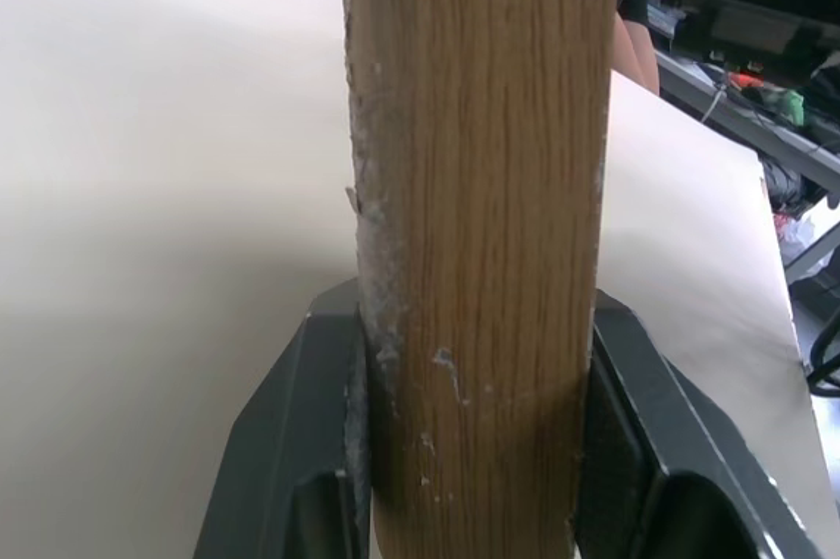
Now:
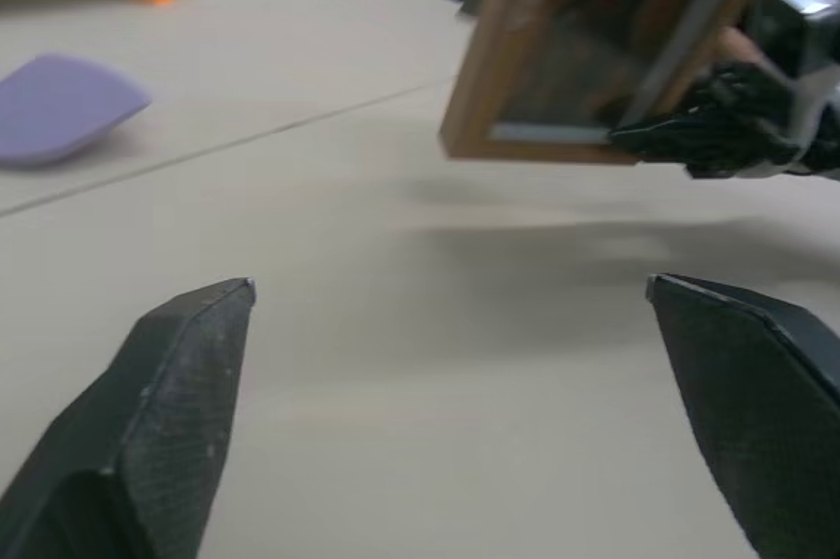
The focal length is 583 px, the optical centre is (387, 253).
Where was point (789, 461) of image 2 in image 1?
on the gripper
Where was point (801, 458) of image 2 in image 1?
on the gripper
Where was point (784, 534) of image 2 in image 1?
on the gripper
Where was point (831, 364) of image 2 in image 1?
on the gripper
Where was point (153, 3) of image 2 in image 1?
out of view
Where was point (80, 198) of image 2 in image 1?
out of view
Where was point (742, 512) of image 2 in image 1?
on the gripper
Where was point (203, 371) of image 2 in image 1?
on the gripper
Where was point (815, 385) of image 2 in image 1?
on the gripper
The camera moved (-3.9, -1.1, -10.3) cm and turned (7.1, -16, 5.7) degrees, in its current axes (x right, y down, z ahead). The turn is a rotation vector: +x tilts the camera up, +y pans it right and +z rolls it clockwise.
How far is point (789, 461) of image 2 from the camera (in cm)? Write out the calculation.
Match in image 1: it moves with the camera, so can't triangulate
Depth by eye ≈ 6.6 cm
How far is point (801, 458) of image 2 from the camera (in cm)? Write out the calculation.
Match in image 1: it moves with the camera, so can't triangulate
Depth by eye ≈ 6.4 cm
